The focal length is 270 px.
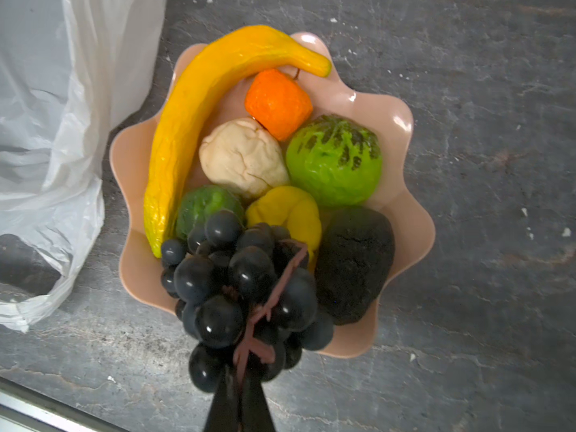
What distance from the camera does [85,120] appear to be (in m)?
0.171

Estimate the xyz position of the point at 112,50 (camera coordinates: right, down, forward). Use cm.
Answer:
(-12.6, -11.1, 18.0)

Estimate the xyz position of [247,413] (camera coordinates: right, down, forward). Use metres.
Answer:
(-0.011, 0.048, 0.068)

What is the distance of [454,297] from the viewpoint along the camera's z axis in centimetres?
30.6

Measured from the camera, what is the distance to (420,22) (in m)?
0.342

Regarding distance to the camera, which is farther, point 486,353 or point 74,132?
point 486,353

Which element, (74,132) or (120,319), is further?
(120,319)

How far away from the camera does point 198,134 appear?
0.707 ft

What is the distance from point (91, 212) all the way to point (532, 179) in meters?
0.452

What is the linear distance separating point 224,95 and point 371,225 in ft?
0.500

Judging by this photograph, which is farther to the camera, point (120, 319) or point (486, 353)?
point (486, 353)

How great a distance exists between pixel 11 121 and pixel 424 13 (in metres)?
0.460

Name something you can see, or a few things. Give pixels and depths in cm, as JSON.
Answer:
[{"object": "banana", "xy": [190, 120], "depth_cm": 19.9}, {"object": "pink plate", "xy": [413, 217], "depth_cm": 24.0}]

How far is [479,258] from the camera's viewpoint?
1.039 ft

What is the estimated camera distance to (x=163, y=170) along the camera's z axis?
193 millimetres

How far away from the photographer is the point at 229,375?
3.29 inches

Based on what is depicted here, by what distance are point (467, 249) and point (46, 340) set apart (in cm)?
42.6

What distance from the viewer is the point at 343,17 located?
0.325 metres
